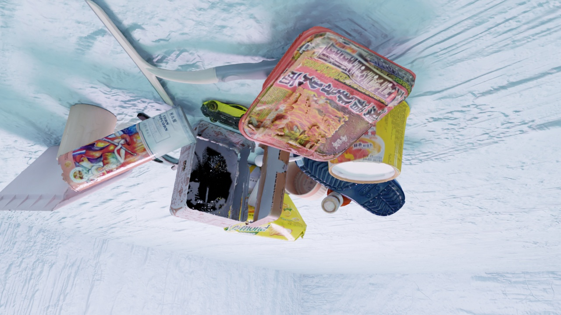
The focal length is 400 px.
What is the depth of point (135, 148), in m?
0.647
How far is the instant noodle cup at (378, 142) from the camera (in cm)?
63.7
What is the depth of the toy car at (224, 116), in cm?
68.1
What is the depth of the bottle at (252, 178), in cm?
94.6
